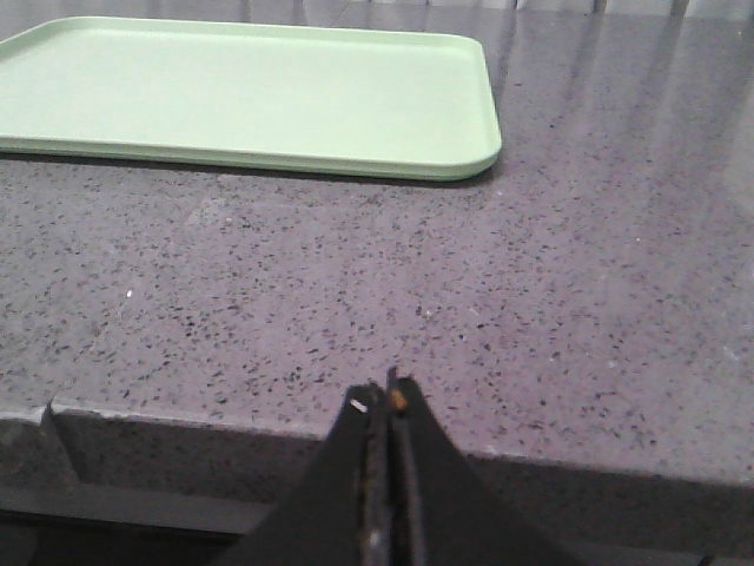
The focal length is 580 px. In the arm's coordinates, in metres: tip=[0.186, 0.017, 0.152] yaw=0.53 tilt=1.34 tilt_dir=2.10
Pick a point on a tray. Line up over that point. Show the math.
Tray: at (247, 94)
Where the gripper would land: (388, 558)
Offset right in the image ≈ -0.090 m
Offset up in the image ≈ 0.317 m
Image right, in the arm's axes = (cos(yaw), sin(yaw)) = (cos(0.53), sin(0.53)) = (0.863, 0.506)
Image up, in the arm's axes = (-sin(yaw), cos(yaw)) = (-0.506, 0.863)
Move = offset right × image right + offset up × image up = -0.090 × (0.863, 0.506) + 0.317 × (-0.506, 0.863) = (-0.238, 0.228) m
Target = tip + move = (0.186, 0.017) + (-0.238, 0.228) = (-0.052, 0.245) m
Distance to move = √((-0.238)² + 0.228²) = 0.330 m
Lined up to begin with (within 0.02 m)? 0.330 ≥ 0.02, so no
